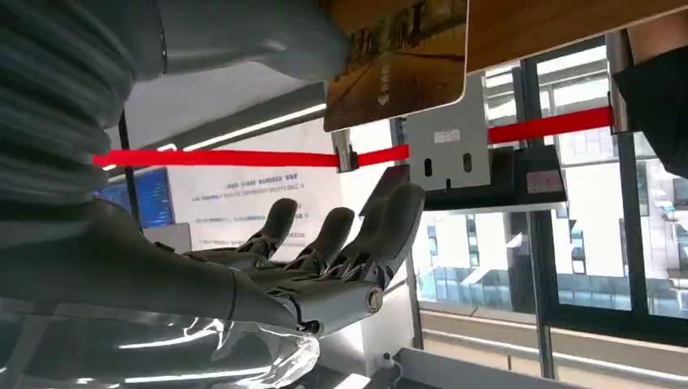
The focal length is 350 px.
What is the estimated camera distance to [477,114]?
870mm

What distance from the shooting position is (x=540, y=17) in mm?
118

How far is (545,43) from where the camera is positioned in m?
0.117
